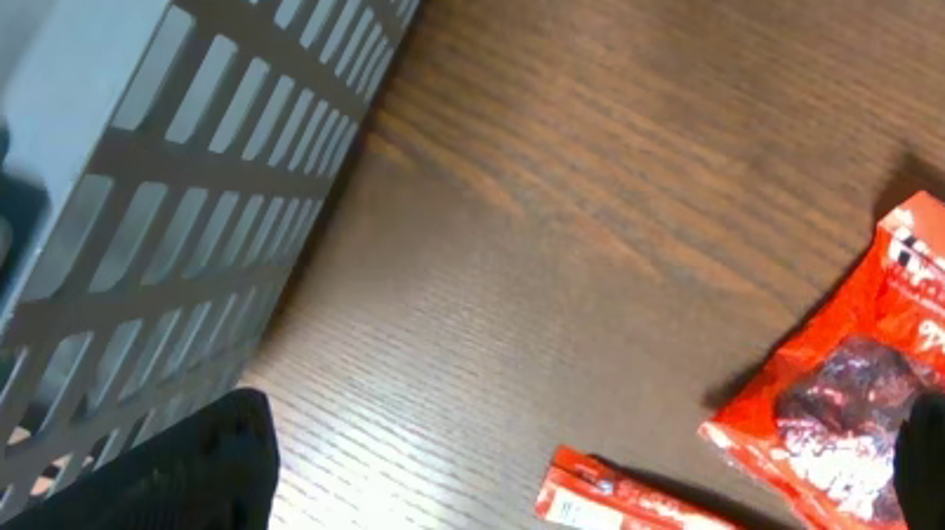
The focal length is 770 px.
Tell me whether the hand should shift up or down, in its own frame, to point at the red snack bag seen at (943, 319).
Down

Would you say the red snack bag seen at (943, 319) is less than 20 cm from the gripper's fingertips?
No

